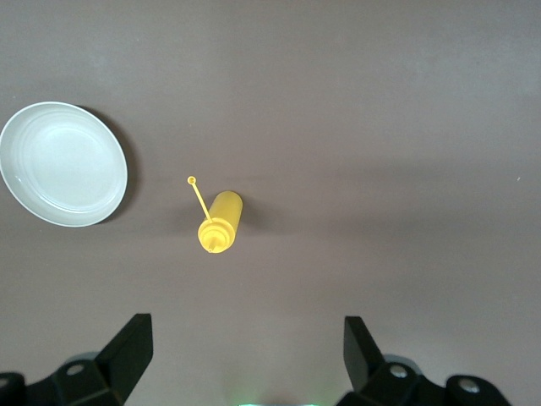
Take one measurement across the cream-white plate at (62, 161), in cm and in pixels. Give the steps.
True size: about 19.7 cm
Edge pixels: (63, 103), (63, 225)
Size in pixels = 225 - 103 = 122 px
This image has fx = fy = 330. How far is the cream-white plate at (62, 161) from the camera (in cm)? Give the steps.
Depth = focal length * true size / size in pixels = 330 * 19.7 / 122 = 53.3 cm
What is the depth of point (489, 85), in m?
0.51
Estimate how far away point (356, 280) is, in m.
0.60
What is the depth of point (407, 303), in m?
0.62
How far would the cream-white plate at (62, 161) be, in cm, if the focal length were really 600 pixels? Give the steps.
Depth = focal length * true size / size in pixels = 600 * 19.7 / 122 = 96.9 cm
